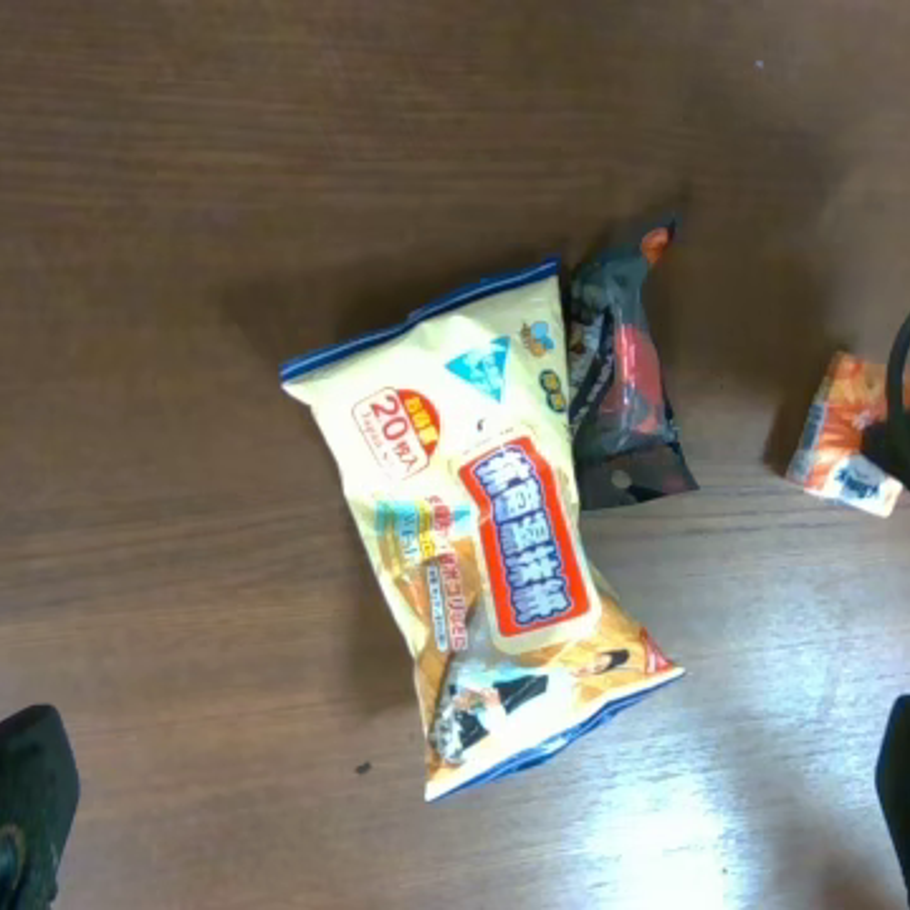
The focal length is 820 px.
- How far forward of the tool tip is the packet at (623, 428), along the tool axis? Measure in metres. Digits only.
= 0.281
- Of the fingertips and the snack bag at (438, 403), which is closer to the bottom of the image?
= the fingertips
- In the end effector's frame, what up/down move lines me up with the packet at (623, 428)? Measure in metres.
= 0.085 down
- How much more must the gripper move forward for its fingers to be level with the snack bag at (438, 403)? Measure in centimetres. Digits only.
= 26.2
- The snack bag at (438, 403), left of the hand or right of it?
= left
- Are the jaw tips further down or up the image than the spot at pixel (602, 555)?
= down
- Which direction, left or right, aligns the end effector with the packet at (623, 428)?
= right
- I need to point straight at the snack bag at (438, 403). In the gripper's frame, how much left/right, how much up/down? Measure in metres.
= 0.019 left; 0.065 down
